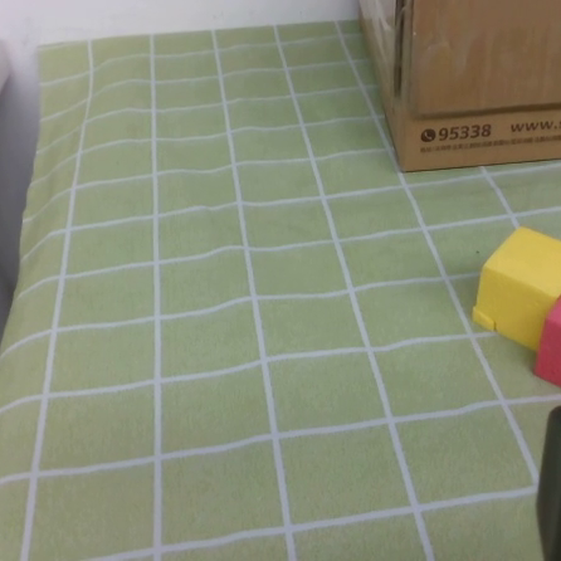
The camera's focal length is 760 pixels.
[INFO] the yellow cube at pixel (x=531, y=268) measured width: 1.3 in
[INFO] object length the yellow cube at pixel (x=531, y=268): 1.9 in
